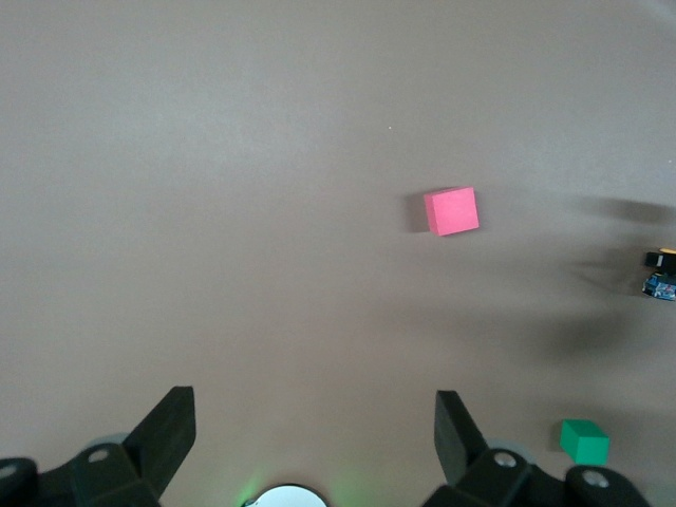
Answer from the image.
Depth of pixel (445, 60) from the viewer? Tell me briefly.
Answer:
Approximately 60.1 centimeters.
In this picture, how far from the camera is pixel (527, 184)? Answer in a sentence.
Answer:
The depth is 63.3 centimeters.
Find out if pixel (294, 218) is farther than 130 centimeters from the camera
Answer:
No.
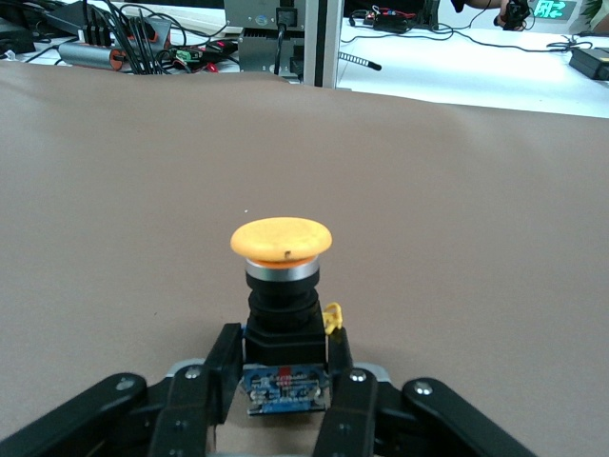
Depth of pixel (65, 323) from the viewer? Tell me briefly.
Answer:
Approximately 19.3 centimeters.
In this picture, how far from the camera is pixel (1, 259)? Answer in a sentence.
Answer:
The depth is 22.9 centimeters.
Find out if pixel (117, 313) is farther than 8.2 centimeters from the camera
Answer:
Yes.
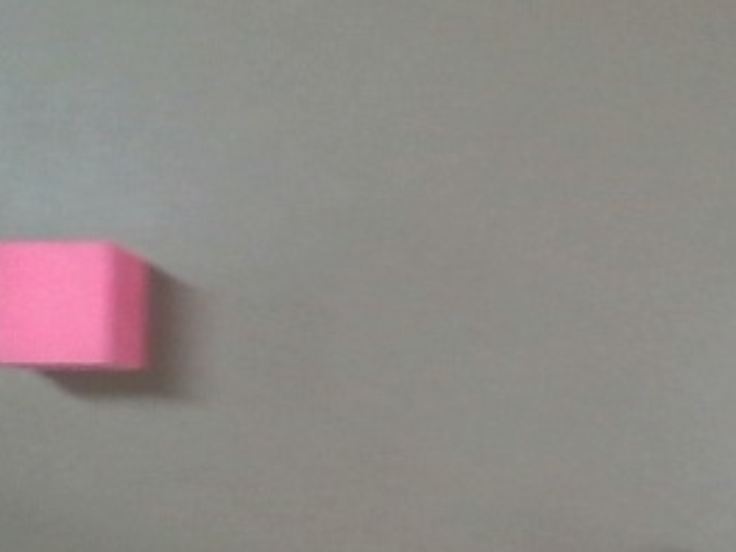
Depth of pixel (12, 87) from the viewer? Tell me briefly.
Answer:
Approximately 61.7 centimeters.
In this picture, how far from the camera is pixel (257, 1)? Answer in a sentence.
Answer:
The depth is 61.0 centimeters.
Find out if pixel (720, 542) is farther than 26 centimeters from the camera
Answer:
Yes.
